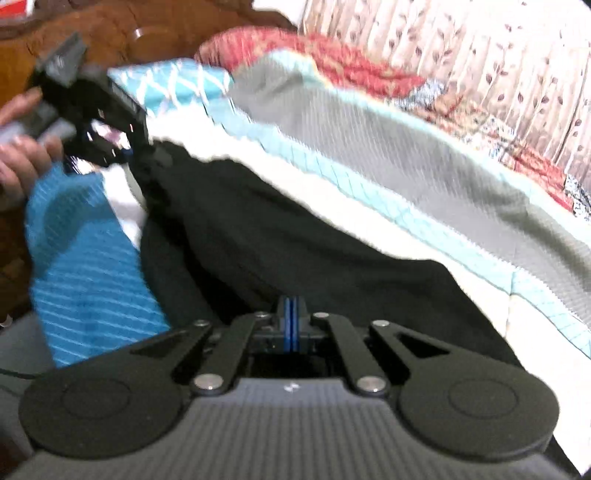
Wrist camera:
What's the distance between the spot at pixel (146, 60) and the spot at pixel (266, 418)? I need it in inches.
approx. 40.9 in
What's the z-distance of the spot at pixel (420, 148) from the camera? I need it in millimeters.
approx. 553 mm
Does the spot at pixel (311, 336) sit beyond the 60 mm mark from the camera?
yes
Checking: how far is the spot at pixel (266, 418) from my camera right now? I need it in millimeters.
approx. 45 mm
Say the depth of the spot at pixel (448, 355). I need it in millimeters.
approx. 61 mm
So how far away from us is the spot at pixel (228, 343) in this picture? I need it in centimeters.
approx. 7.4 cm
